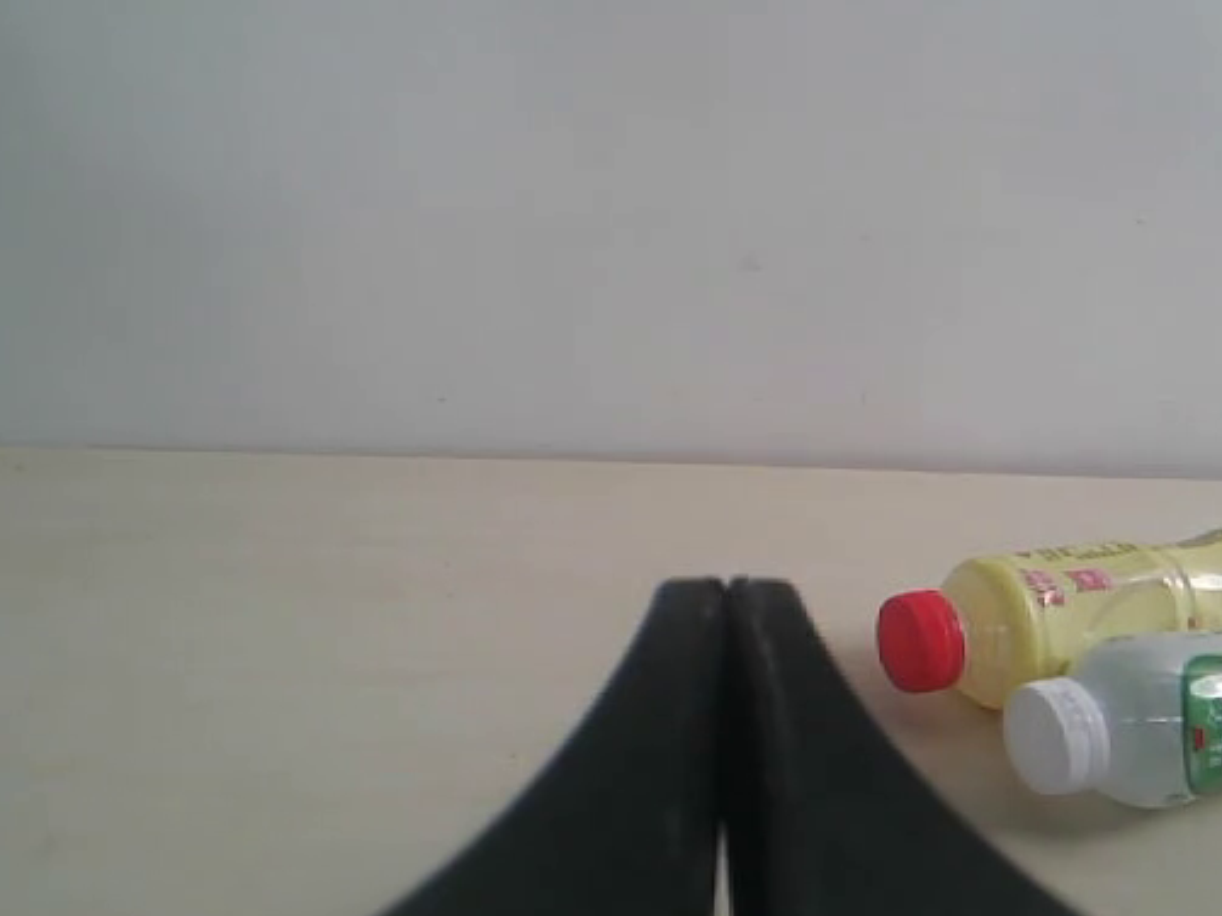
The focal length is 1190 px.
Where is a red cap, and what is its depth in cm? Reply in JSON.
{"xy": [919, 640], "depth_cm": 49.1}
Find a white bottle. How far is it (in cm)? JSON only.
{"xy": [1162, 720], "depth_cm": 43.6}
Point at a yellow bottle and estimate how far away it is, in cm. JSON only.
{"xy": [1006, 623], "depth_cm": 48.9}
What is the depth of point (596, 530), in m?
0.632
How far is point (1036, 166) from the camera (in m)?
0.700
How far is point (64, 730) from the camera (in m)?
0.449
